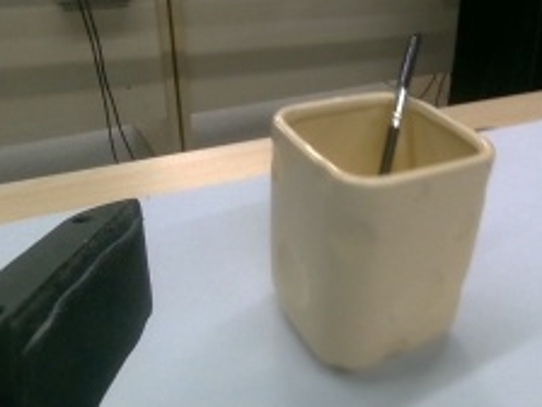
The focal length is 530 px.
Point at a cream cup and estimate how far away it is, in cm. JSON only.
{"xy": [376, 238], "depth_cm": 20.5}
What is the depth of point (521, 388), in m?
0.25
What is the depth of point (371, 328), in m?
0.23
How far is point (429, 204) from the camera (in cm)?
21.0
